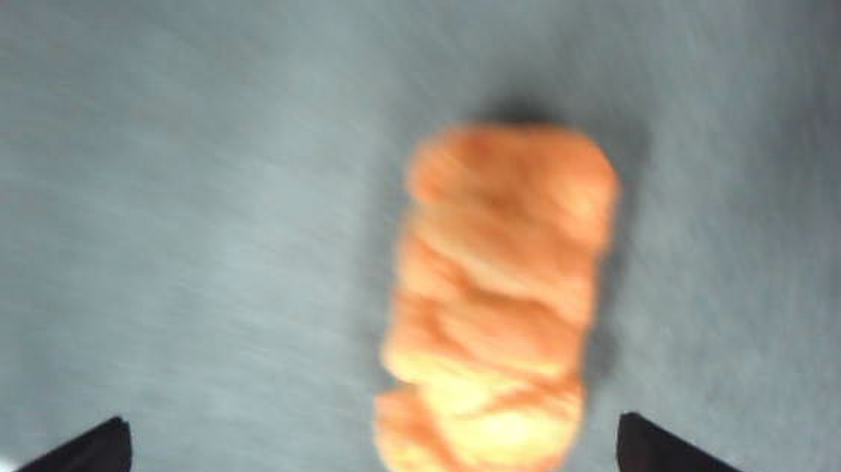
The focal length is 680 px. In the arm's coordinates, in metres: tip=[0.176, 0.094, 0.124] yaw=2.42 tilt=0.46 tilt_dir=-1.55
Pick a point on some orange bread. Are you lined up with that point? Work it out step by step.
Orange bread: at (497, 314)
Going straight down, the gripper lands at: (451, 372)
Gap right in the image: about 0.012 m
Gap up in the image: about 0.017 m
Image right, in the arm's axes = (cos(yaw), sin(yaw)) = (cos(2.42), sin(2.42)) = (-0.751, 0.661)
Image up, in the arm's axes = (-sin(yaw), cos(yaw)) = (-0.661, -0.751)
Move = gap right * image right + gap up * image up = 0.012 * (-0.751, 0.661) + 0.017 * (-0.661, -0.751) = (-0.020, -0.005) m
Goal = tip + move = (0.176, 0.094) + (-0.020, -0.005) = (0.156, 0.089) m
Distance to move = sqrt((-0.020)^2 + (-0.005)^2) = 0.021 m
Lined up (within 0.02 m)? 0.021 >= 0.02, so no
